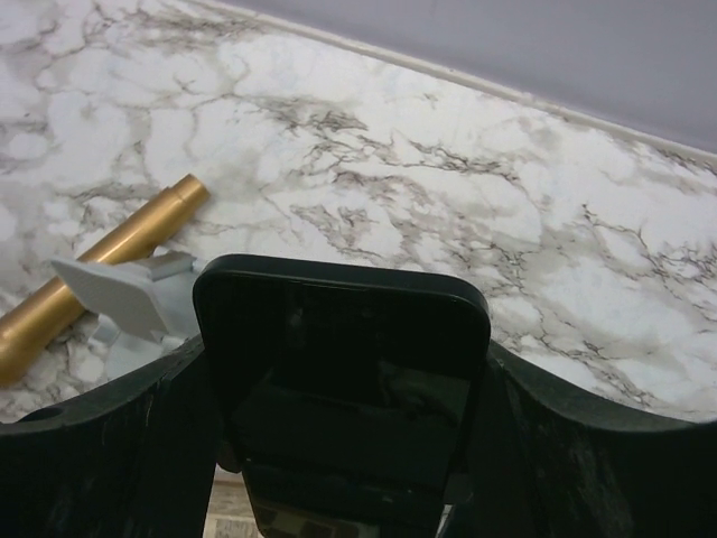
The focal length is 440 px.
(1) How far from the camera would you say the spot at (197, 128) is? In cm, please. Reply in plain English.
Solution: 39.4 cm, roughly.
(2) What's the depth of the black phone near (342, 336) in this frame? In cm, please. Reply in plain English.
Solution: I'd estimate 10.5 cm.
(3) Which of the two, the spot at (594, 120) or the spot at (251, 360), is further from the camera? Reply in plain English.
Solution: Probably the spot at (594, 120).
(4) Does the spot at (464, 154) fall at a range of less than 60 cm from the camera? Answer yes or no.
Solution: Yes
